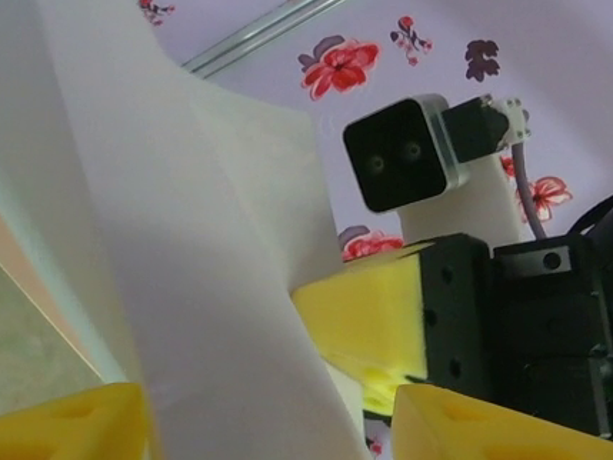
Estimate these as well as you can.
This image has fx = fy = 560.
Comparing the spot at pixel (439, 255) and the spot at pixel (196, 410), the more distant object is the spot at pixel (439, 255).
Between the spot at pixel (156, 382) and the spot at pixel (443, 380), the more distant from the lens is the spot at pixel (443, 380).
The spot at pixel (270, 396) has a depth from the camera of 0.12 m.
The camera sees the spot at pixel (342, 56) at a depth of 0.81 m.
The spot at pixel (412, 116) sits 0.23 m from the camera.
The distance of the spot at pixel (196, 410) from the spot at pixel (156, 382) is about 0.01 m.
